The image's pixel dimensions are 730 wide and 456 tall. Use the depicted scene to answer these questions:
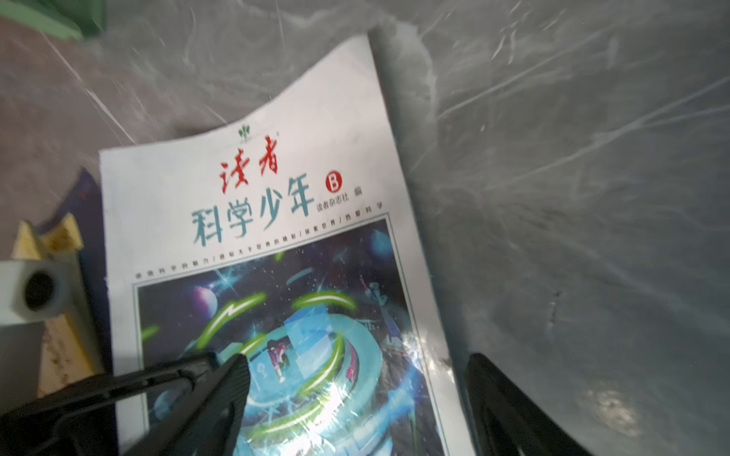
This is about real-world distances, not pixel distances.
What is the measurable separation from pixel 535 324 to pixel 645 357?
0.107ft

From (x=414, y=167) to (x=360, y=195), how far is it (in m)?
0.030

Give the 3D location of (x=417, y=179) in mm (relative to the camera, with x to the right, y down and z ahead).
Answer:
(30, -19, 126)

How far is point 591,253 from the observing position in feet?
0.318

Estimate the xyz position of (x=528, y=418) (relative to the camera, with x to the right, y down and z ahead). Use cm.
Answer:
(4.3, 4.6, 6.3)

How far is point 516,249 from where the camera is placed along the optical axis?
0.107 m

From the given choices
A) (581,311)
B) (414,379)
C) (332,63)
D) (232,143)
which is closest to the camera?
(581,311)

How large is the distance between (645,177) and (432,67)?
93mm

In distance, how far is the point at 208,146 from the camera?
0.172 meters

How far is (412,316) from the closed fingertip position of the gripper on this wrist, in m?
0.038

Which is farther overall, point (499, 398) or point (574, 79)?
point (574, 79)

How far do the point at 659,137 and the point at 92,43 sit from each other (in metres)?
0.448

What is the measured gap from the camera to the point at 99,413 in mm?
140

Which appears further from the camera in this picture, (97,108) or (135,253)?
(97,108)

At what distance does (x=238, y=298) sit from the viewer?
154mm

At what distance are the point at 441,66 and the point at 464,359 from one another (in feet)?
0.419

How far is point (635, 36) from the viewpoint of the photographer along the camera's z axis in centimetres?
9.5

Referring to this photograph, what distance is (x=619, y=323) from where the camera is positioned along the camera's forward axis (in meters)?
0.093

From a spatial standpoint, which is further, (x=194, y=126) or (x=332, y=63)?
(x=194, y=126)

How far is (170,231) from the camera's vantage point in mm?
168

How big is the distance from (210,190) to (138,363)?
11.2 centimetres

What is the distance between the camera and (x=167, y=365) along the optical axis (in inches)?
5.81

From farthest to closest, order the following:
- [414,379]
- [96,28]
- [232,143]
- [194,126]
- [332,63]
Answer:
[96,28], [194,126], [232,143], [332,63], [414,379]

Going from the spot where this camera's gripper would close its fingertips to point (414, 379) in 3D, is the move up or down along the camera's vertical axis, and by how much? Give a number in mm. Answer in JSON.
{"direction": "down", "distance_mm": 19}

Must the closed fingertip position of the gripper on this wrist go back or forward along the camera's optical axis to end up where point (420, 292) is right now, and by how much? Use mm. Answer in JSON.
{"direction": "forward", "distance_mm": 25}

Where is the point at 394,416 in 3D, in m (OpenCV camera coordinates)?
(0.018, 0.088, 0.123)

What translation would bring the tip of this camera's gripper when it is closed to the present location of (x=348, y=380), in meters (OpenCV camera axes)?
(-0.003, 0.027, 0.038)
